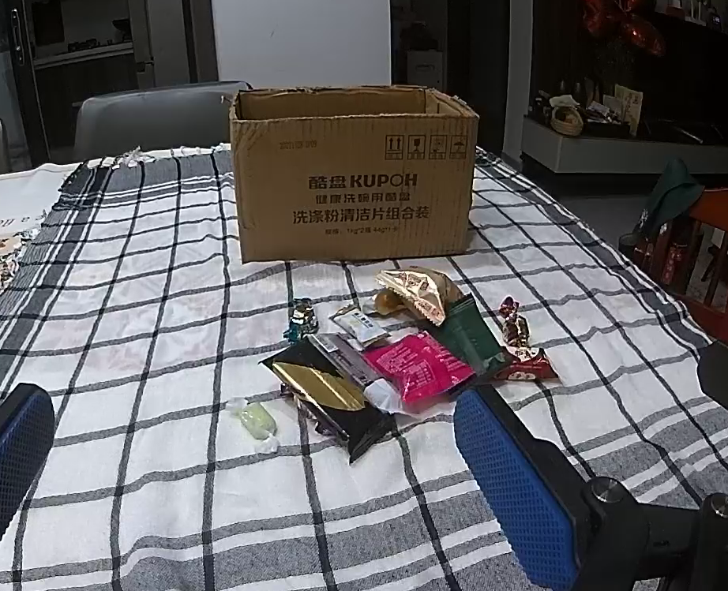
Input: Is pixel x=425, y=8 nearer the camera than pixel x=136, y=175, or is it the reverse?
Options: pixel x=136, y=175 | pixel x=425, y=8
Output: pixel x=136, y=175
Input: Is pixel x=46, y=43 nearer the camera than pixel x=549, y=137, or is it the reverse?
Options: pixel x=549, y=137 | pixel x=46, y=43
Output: pixel x=549, y=137
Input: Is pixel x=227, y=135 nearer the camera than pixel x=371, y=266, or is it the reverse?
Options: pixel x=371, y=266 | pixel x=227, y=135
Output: pixel x=371, y=266
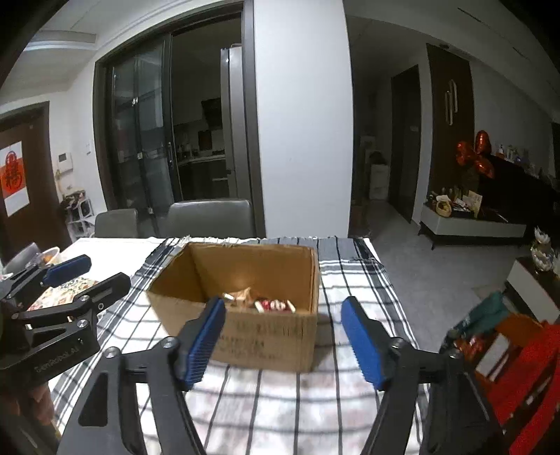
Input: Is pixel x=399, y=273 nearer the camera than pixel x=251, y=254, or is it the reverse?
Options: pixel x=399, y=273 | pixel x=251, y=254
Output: pixel x=251, y=254
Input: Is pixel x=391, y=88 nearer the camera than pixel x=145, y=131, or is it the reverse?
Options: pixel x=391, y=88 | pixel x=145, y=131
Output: pixel x=145, y=131
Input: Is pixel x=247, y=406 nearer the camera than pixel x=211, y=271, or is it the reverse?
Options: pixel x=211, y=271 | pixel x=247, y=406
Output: pixel x=247, y=406
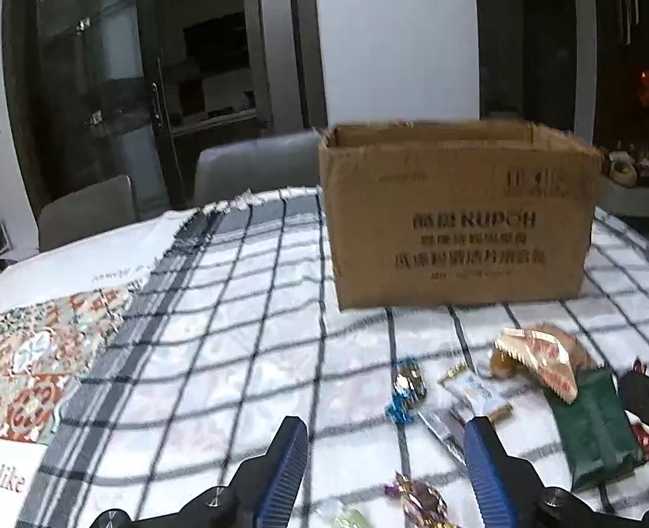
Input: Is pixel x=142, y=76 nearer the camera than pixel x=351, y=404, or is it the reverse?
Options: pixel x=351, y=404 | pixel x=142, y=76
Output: pixel x=351, y=404
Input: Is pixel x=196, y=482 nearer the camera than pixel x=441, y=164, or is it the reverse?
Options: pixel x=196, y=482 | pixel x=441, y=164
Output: pixel x=196, y=482
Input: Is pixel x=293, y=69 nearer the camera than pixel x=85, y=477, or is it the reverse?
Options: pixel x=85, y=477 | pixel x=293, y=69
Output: pixel x=85, y=477
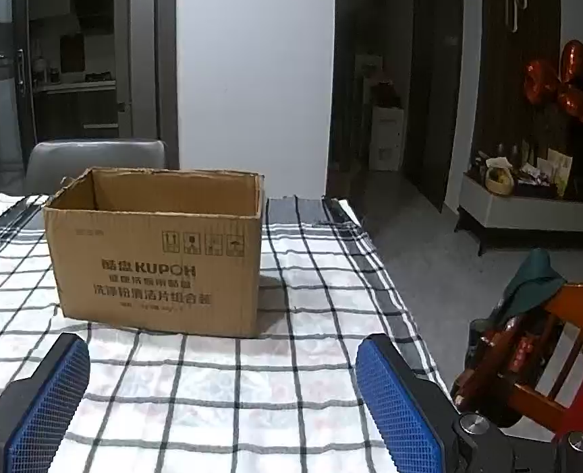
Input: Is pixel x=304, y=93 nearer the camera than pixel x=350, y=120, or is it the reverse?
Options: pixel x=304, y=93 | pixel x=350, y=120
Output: pixel x=304, y=93
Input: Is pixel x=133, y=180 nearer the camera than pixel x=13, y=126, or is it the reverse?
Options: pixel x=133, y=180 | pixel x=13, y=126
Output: pixel x=133, y=180
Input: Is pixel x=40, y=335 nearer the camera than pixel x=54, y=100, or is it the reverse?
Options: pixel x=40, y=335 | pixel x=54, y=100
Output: pixel x=40, y=335
